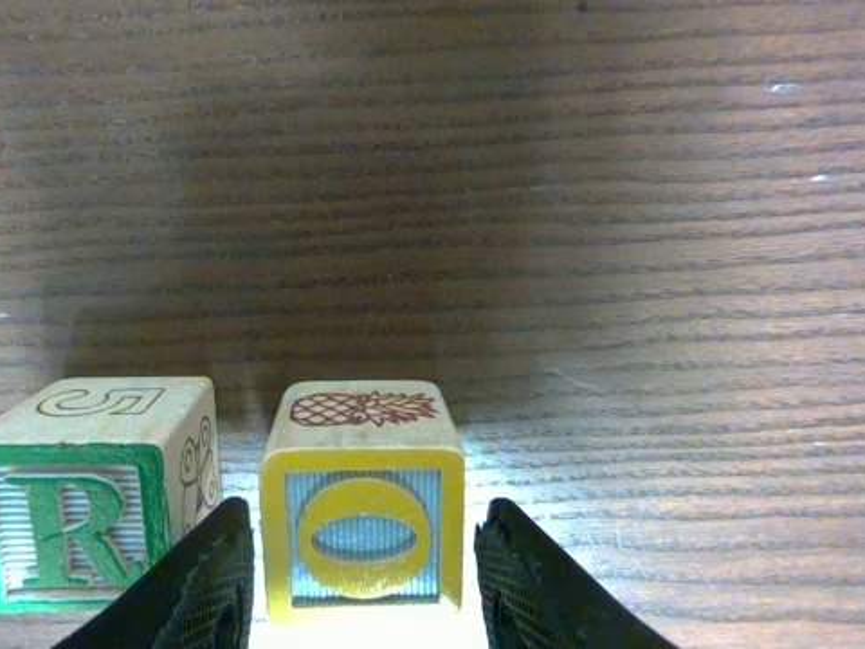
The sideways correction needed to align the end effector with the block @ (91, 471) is 3.7 cm to the left.
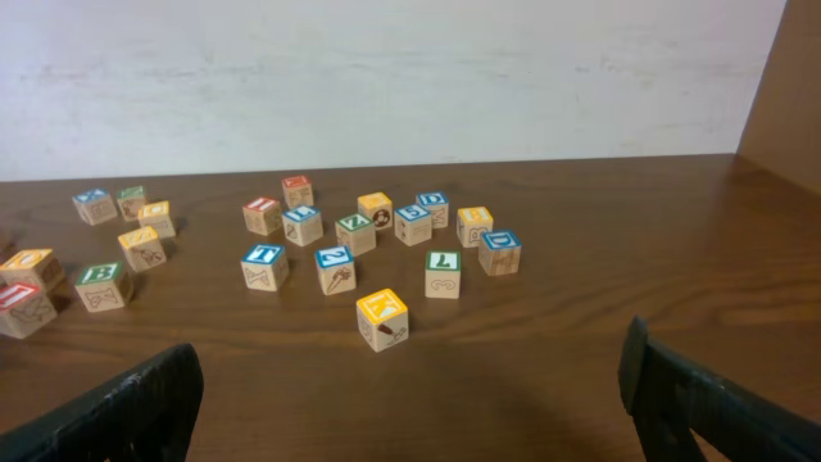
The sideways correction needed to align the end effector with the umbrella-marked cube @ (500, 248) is 8.4 cm to the right.
